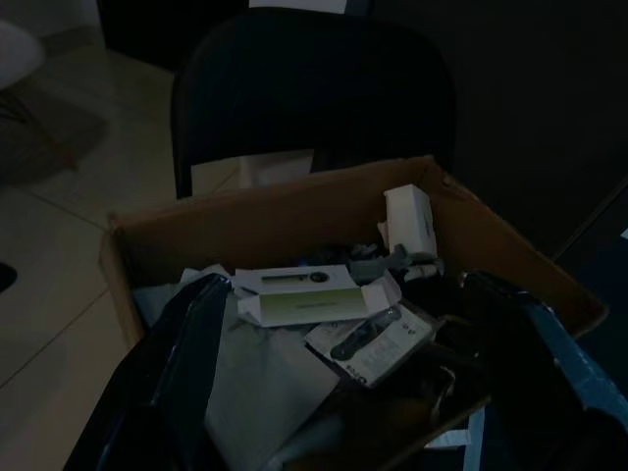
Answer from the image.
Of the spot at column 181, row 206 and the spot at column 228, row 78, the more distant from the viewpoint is the spot at column 228, row 78.
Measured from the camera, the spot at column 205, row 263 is 460mm away.
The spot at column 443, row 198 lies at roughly 575mm from the camera.
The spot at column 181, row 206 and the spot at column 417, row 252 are 298mm apart.
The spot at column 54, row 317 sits 882mm from the camera.
